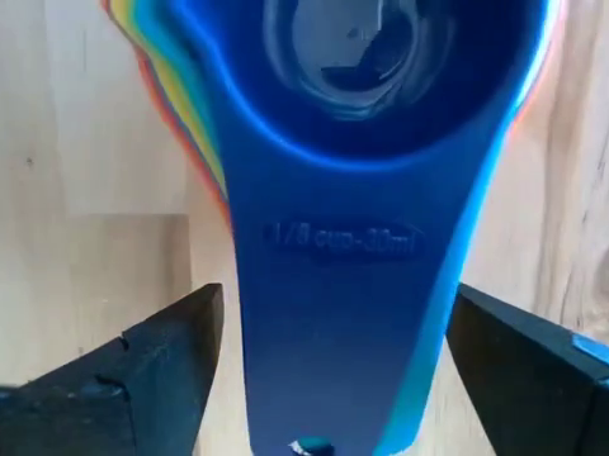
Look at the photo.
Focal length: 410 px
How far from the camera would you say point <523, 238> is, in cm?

14.6cm

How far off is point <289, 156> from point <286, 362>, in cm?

4.2cm

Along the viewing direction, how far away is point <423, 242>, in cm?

7.3cm

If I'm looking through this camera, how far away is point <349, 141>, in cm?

7.2cm

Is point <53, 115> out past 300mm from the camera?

No

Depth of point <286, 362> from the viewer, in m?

0.083m

